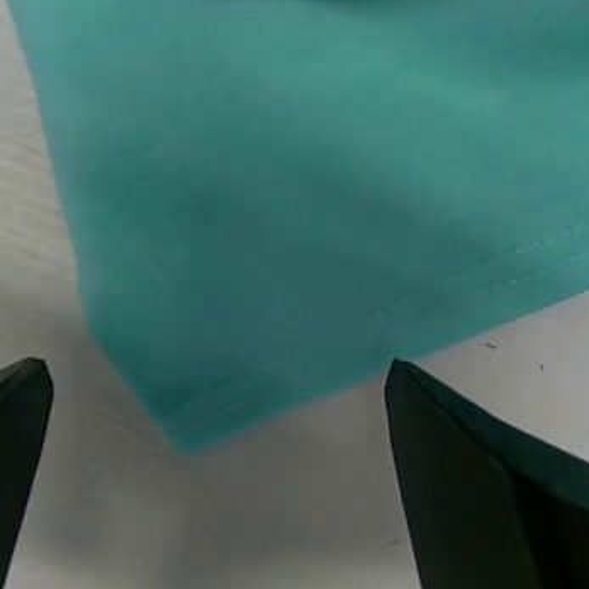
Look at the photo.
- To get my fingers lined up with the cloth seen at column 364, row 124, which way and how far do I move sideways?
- 1.2 inches right.
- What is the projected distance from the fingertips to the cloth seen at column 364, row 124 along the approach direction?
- 1.5 inches.
